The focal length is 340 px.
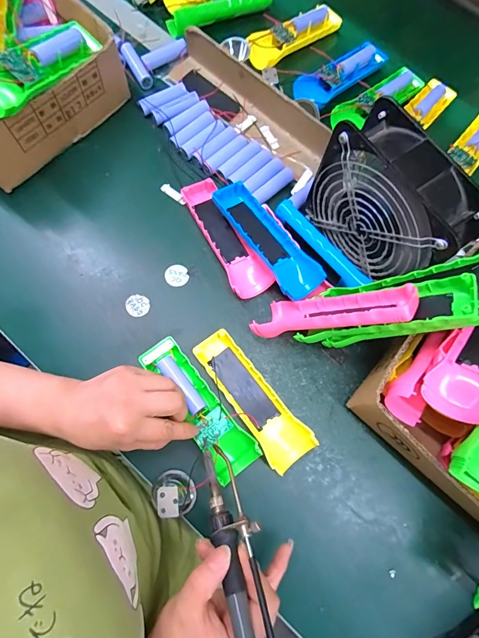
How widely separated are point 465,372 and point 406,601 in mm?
231

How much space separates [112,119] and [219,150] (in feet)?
0.512

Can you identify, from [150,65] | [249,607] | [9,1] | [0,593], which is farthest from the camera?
[150,65]

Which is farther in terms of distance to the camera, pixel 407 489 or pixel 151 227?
pixel 151 227

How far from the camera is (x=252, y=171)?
0.439m

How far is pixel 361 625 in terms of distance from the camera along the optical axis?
0.309 meters

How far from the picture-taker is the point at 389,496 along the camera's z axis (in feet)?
1.129

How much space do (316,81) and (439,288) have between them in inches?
14.46

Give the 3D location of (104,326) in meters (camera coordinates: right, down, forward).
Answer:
(-0.150, 0.009, 0.382)

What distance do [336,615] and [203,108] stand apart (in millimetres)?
594

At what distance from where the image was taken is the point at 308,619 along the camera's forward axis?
0.309m

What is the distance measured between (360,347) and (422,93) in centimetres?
37.4

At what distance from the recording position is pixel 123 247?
0.417 m

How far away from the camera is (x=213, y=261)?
41.1cm

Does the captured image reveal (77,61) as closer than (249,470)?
No

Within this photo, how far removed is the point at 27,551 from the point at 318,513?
0.860 ft

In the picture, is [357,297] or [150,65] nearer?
[357,297]

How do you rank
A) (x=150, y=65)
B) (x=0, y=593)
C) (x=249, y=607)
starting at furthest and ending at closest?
(x=150, y=65)
(x=249, y=607)
(x=0, y=593)

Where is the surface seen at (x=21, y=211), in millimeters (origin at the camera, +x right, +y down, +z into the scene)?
(-269, -131, 431)

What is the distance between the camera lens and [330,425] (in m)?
0.362

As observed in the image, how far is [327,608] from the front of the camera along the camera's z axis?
0.312 metres

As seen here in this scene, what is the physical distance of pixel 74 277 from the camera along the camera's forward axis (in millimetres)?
403

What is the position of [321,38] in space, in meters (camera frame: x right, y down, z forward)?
(0.123, -0.420, 0.530)
